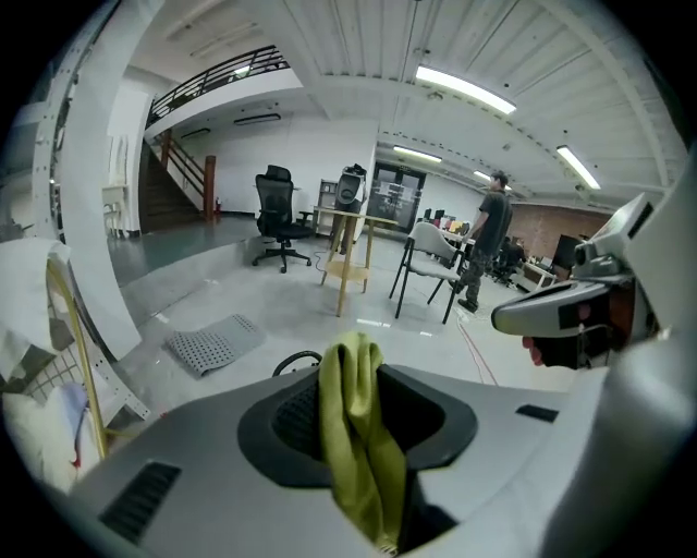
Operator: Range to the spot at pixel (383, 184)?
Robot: I'd say 448.5 centimeters.
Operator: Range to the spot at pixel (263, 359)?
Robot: I'd say 74.6 centimeters.
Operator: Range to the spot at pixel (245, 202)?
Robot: I'd say 373.8 centimeters.
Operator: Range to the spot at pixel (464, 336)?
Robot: I'd say 123.4 centimeters.
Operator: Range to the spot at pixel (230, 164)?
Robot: I'd say 328.2 centimeters.
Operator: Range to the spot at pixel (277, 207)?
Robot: I'd say 177.7 centimeters.
